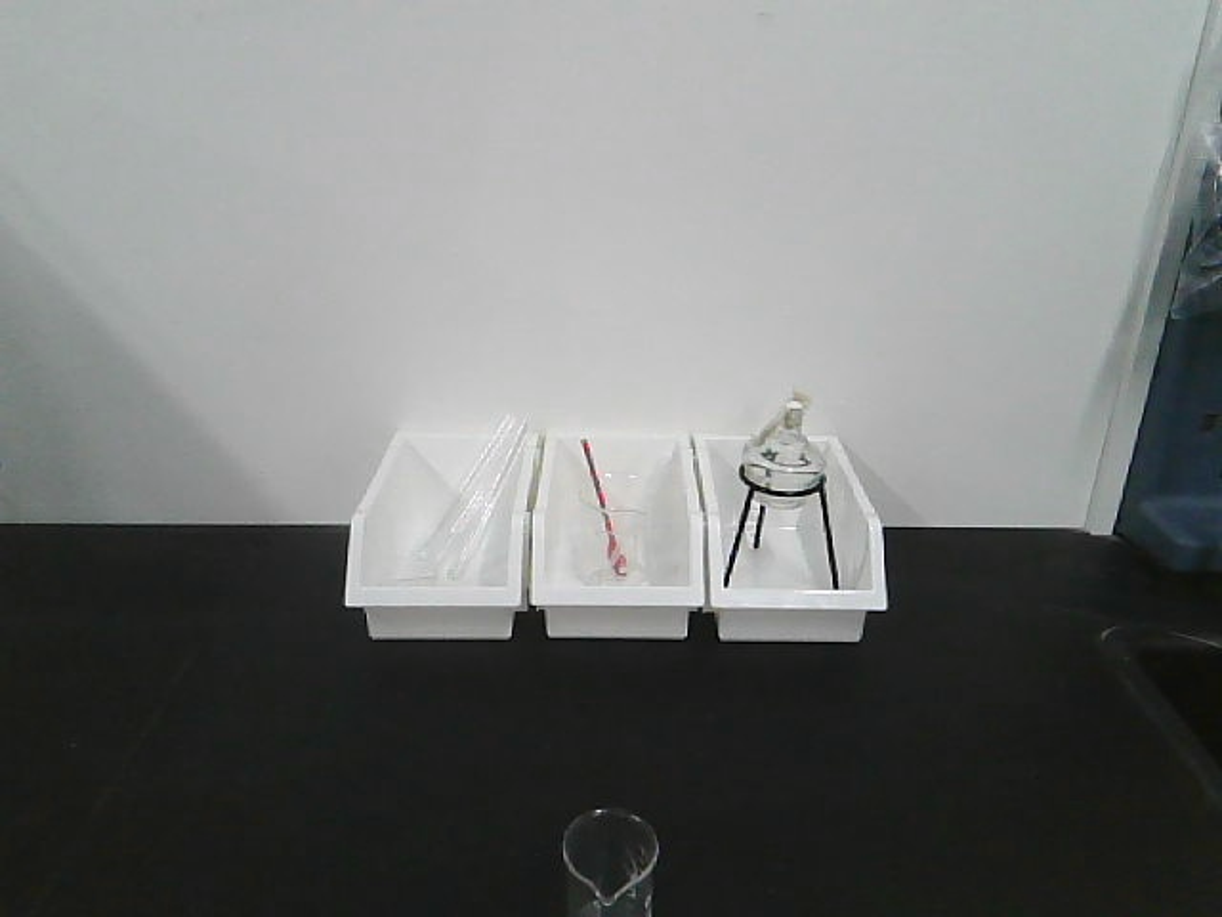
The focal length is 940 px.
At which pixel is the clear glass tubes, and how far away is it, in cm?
(480, 503), 100.4 cm
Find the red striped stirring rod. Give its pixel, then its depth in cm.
(619, 560), 96.2 cm
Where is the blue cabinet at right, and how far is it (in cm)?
(1171, 503), 100.1 cm
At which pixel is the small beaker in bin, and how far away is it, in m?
(596, 564), 0.966 m
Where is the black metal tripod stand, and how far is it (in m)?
(758, 518), 1.022 m
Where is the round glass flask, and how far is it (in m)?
(781, 463), 0.906 m
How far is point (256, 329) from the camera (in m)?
0.970
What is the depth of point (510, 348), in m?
0.972
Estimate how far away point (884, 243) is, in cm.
93.0
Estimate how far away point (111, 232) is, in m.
0.925
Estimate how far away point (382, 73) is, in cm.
87.3
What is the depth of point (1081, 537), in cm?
104.6
